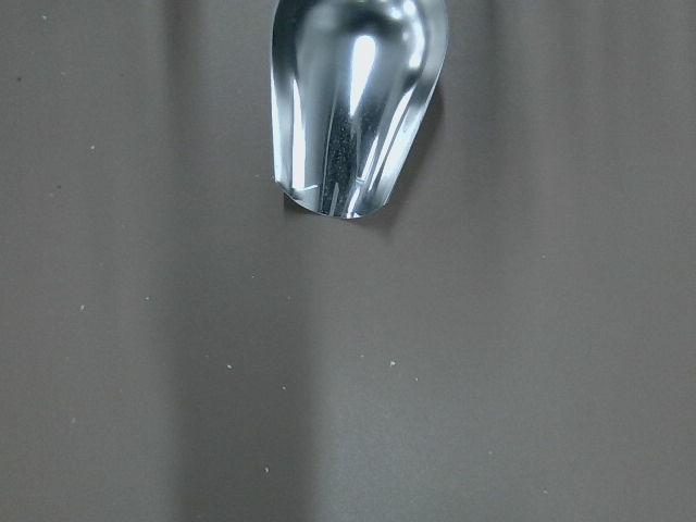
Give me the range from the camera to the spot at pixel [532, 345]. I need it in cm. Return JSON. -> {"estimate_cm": 31.5}
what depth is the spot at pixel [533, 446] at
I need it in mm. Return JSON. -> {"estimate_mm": 315}
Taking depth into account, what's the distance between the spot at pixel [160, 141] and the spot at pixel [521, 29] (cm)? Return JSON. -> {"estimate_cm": 24.0}
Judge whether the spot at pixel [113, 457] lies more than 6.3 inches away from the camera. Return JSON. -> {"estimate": true}
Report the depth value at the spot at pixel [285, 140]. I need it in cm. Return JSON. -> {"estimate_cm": 29.9}
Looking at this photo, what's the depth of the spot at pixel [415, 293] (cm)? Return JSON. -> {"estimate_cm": 31.9}
